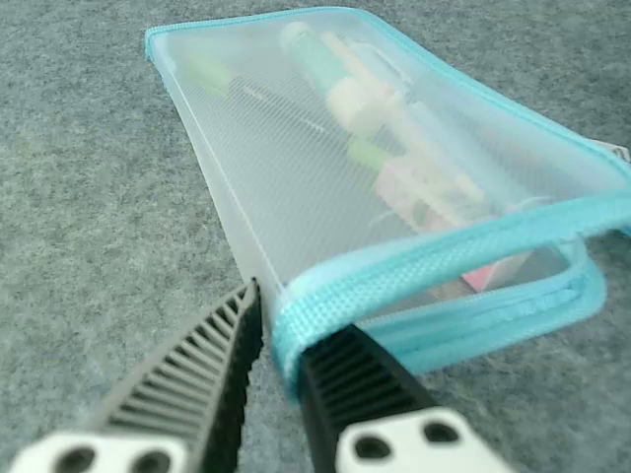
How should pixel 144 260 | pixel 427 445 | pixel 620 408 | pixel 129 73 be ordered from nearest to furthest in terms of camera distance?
pixel 427 445
pixel 620 408
pixel 144 260
pixel 129 73

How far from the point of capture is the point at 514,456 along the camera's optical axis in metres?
0.159

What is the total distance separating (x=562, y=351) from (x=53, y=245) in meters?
0.218

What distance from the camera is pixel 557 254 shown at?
0.172m

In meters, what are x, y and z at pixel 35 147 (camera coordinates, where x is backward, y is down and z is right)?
(-0.223, -0.046, -0.139)

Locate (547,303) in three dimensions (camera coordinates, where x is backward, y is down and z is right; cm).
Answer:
(-15.4, 2.2, 8.0)

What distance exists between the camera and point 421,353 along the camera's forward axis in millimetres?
135

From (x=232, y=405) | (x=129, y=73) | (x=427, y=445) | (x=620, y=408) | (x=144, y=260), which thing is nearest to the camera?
(x=427, y=445)

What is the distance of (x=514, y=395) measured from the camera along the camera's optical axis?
167 millimetres

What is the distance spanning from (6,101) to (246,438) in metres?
0.214

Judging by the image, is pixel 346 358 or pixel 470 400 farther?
pixel 470 400

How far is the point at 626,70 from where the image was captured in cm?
22.6

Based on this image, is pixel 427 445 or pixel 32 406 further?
pixel 32 406

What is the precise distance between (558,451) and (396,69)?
0.186m

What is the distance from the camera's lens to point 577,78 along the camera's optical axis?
0.227m

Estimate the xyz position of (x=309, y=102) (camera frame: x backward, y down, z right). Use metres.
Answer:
(-0.224, -0.069, -0.003)

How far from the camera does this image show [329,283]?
4.17 inches

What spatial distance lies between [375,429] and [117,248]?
6.36 inches

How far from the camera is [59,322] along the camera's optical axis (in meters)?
0.186

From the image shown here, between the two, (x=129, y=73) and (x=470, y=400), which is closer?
(x=470, y=400)

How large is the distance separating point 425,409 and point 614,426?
0.126 metres

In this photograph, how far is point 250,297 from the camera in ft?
0.389

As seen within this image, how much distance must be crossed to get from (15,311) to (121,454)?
0.153 meters
